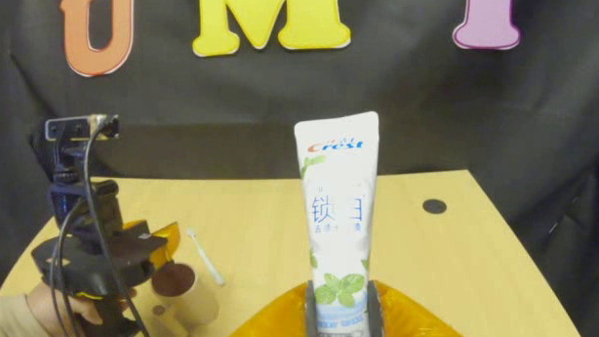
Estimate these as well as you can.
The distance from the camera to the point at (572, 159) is 0.627 metres.
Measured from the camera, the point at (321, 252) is 0.125 metres away.
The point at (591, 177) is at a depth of 0.632 metres.
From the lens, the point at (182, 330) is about 0.389 metres away.
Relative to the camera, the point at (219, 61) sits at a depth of 0.657 metres.
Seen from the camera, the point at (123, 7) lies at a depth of 0.608 metres.
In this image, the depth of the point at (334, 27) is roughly 0.574 metres.
